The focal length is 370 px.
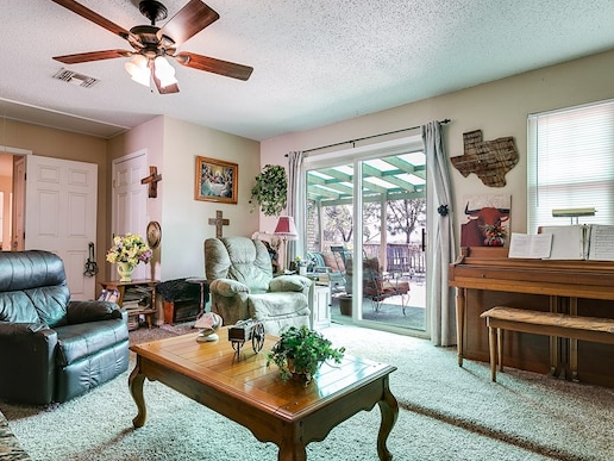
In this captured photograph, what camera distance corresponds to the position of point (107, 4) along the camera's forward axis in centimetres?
235

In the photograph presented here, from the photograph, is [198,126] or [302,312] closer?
[302,312]

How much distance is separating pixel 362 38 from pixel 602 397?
3043mm

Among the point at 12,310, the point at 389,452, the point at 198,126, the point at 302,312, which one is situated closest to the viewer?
the point at 389,452

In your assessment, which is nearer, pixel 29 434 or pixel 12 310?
pixel 29 434

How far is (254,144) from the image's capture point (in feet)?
18.5

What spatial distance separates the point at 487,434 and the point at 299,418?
1379 mm

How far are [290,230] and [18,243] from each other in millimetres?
3653

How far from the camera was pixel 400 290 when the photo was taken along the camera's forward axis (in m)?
4.52

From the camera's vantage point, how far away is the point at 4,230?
853cm

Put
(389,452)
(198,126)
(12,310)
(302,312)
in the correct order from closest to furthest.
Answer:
(389,452) < (12,310) < (302,312) < (198,126)

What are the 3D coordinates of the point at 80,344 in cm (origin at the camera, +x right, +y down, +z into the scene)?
(-149, 75, 237)

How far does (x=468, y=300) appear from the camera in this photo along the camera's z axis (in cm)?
349

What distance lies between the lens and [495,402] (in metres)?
2.47

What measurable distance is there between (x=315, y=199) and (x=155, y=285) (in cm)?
238

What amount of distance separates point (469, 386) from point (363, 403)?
144 centimetres

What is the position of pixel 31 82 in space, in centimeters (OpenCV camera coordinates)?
(-273, -146, 355)

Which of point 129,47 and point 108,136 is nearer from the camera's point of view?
point 129,47

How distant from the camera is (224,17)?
2.50 meters

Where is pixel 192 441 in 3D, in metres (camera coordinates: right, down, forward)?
(-0.61, 1.11, 1.94)

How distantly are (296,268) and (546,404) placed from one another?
2.83 metres

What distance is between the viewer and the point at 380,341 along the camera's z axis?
3920mm

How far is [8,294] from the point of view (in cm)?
265
